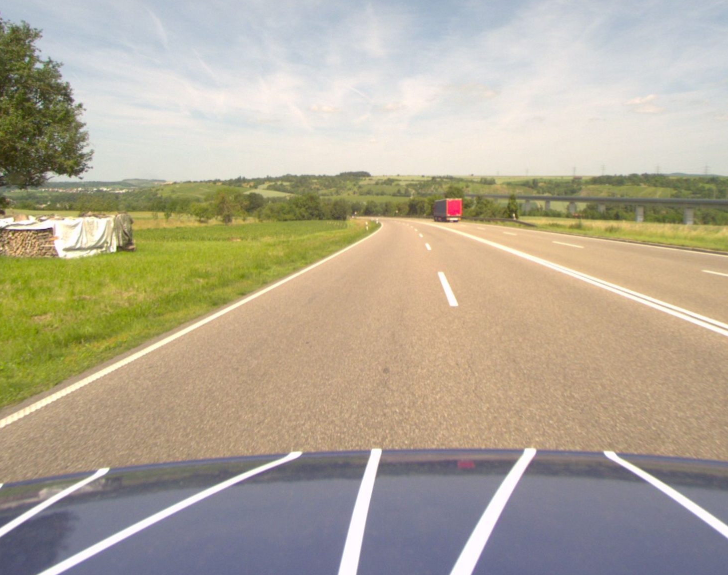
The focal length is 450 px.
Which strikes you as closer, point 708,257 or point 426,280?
point 426,280

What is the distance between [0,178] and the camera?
22904 mm

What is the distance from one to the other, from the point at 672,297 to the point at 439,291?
14.3ft

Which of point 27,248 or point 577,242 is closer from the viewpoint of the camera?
point 27,248

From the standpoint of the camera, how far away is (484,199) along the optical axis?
75.2m

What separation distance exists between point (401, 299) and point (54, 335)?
231 inches

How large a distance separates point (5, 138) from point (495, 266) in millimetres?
21646

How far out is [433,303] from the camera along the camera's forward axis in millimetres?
8514

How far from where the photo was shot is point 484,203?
74.9m

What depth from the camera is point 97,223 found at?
61.8ft

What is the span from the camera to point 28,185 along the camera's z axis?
78.3 feet

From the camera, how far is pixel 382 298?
9.16m

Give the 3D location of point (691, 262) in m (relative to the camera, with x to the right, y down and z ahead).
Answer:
(10.27, -0.81, 13.90)

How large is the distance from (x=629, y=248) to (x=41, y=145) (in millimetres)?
27274

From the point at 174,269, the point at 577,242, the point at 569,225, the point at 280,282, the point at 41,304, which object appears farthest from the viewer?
the point at 569,225

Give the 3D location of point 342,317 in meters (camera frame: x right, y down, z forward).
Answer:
(-0.32, 0.46, 7.55)

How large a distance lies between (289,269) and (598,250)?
1248cm

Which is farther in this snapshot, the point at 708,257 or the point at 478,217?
the point at 478,217

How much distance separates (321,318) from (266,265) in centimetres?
810

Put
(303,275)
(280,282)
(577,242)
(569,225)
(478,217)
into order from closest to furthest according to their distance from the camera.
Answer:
(280,282)
(303,275)
(577,242)
(569,225)
(478,217)

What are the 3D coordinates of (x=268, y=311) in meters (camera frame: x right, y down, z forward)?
(-1.68, 0.39, 8.31)

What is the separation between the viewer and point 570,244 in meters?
21.2

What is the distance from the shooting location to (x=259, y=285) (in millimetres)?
11270
